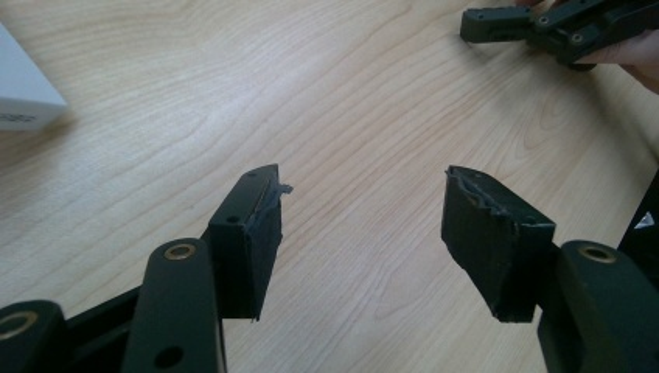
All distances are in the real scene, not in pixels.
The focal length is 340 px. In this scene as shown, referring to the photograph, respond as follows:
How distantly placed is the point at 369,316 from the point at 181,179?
0.113 meters

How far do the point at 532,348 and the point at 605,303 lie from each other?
211 millimetres

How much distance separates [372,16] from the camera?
0.680ft

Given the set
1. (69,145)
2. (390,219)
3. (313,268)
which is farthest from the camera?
(390,219)

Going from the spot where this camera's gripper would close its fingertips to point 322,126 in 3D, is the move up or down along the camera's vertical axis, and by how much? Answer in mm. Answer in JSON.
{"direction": "up", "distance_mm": 34}

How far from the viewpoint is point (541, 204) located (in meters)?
0.251

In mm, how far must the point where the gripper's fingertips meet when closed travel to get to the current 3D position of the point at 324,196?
63

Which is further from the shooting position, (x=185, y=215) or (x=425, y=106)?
(x=425, y=106)

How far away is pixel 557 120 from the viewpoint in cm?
27.7

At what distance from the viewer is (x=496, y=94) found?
0.811ft

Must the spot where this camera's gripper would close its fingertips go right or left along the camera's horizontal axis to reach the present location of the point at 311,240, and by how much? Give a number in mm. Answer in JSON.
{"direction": "left", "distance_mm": 19}

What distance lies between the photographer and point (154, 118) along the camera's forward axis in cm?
14.5

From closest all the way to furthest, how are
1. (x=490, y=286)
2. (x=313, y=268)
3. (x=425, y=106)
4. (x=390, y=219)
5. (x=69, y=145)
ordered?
(x=490, y=286)
(x=69, y=145)
(x=313, y=268)
(x=390, y=219)
(x=425, y=106)

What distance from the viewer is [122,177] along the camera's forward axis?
136 mm

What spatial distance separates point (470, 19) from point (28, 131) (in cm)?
24.5

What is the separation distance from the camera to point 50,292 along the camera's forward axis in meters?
0.121

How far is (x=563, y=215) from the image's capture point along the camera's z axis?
0.260m

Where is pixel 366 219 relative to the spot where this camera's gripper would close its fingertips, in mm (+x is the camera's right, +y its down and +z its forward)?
(10, 16, 70)

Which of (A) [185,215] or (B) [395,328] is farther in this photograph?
(B) [395,328]

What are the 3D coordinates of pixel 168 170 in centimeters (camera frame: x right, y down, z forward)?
(-6.9, -0.7, 14.4)

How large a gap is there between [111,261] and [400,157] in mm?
151

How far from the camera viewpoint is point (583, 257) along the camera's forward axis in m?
0.065

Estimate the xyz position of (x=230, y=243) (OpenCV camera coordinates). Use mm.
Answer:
(-21, 12, 73)

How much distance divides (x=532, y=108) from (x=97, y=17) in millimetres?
285

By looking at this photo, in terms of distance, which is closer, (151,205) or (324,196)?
(151,205)

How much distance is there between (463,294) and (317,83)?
15.1 cm

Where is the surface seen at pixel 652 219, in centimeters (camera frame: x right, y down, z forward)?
(31.5, 3.3, 32.8)
